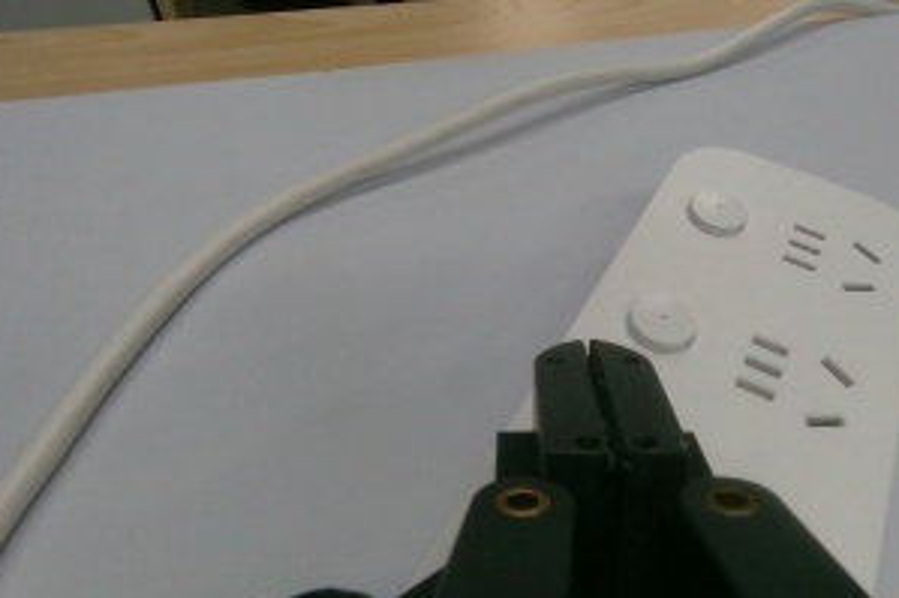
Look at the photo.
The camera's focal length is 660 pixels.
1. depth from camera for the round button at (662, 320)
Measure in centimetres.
It's 13.7 centimetres away.
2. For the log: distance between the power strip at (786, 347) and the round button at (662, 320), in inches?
Somewhere around 1.1 inches.
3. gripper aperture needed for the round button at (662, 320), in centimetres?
Just about 1.5 centimetres.
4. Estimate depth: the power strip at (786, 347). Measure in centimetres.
Around 13.7 centimetres.
